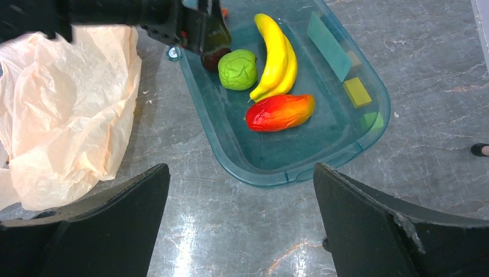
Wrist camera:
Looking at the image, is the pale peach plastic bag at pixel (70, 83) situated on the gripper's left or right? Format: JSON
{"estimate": "left"}
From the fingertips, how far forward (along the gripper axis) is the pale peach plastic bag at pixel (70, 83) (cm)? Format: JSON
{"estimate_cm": 25.1}
